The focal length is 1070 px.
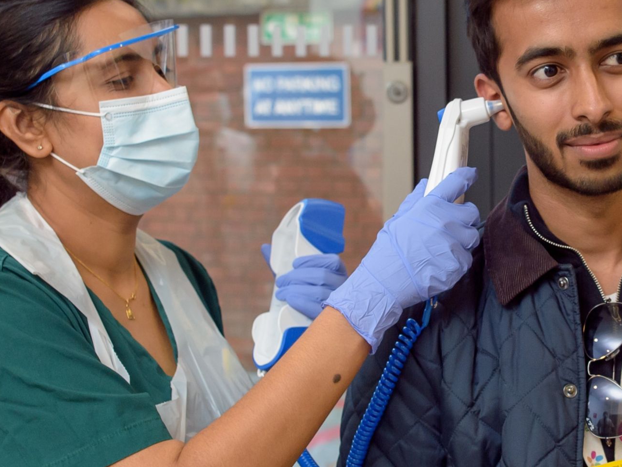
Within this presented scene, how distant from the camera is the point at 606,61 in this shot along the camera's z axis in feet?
4.70

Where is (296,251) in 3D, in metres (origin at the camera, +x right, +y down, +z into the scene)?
(-0.03, 0.03, 1.79)

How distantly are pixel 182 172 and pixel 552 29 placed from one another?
631mm

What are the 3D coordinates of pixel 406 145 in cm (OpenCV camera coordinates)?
(21, -20, 244)

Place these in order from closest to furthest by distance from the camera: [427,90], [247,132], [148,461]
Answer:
[148,461] < [427,90] < [247,132]

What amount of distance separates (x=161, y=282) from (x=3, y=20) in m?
0.51

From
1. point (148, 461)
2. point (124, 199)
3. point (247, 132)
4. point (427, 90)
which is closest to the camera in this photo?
point (148, 461)

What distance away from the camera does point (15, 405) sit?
53.5 inches

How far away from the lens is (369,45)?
281 centimetres

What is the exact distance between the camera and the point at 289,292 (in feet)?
5.66

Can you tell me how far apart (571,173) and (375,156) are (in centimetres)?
137

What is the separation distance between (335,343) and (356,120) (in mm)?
1471

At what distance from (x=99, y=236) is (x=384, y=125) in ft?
3.10

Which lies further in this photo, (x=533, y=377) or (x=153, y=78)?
(x=153, y=78)

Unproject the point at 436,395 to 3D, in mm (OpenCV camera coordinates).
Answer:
(167, 216, 1440)

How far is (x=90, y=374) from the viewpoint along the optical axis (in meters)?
1.40

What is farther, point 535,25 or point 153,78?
point 153,78

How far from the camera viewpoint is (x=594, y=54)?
1.42m

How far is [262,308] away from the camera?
294cm

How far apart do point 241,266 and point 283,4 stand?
2.35ft

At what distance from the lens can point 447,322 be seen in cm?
147

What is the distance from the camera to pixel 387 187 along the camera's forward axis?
97.7 inches
